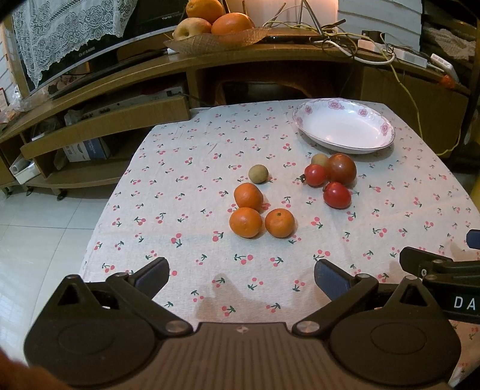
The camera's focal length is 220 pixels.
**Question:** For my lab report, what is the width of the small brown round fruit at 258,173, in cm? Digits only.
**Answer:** 2.6

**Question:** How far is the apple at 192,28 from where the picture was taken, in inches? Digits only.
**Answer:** 12.9

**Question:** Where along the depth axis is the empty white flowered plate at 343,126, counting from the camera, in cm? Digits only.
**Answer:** 35.8

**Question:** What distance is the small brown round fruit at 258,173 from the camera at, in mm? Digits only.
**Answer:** 281

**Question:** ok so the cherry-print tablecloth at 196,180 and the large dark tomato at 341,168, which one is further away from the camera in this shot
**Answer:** cherry-print tablecloth

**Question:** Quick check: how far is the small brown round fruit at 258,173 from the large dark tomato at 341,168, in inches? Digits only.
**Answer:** 4.1

